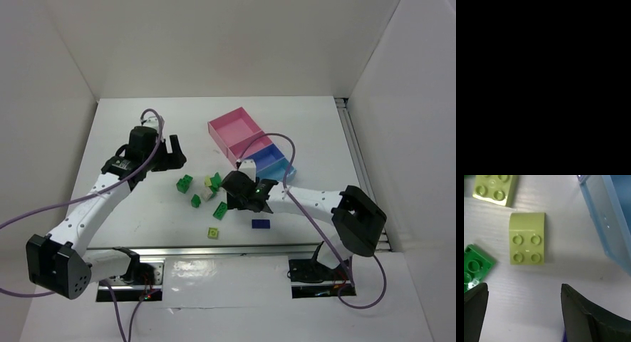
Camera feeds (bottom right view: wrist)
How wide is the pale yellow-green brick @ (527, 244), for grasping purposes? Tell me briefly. 3.1 cm
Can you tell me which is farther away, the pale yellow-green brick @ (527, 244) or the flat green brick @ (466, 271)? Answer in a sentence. The flat green brick is the more distant one.
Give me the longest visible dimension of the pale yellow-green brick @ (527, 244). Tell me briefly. Best guess, 4.8 cm.
